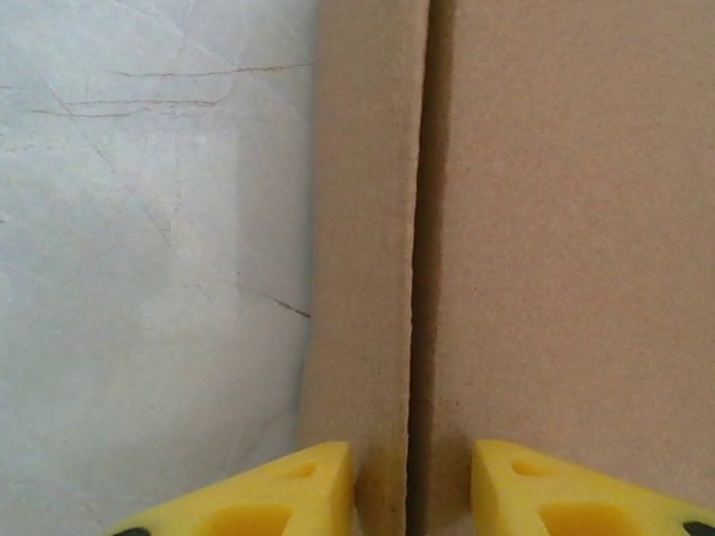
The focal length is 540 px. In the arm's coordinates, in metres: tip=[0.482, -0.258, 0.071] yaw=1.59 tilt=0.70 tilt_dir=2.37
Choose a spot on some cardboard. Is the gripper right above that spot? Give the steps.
Cardboard: pixel (605, 281)
Where the gripper would land: (412, 469)
Offset right in the image ≈ 0.040 m
Offset up in the image ≈ 0.032 m
Image right, in the arm's axes = (cos(yaw), sin(yaw)) = (cos(1.59), sin(1.59)) = (-0.019, 1.000)
Image up, in the arm's axes = (-sin(yaw), cos(yaw)) = (-1.000, -0.019)
Move = offset right × image right + offset up × image up = 0.040 × (-0.019, 1.000) + 0.032 × (-1.000, -0.019) = (-0.033, 0.039) m
Target = tip + move = (0.482, -0.258) + (-0.033, 0.039) = (0.449, -0.219) m
Distance to move = √((-0.033)² + 0.039²) = 0.051 m
Lined up (within 0.02 m)? 0.051 ≥ 0.02, so no
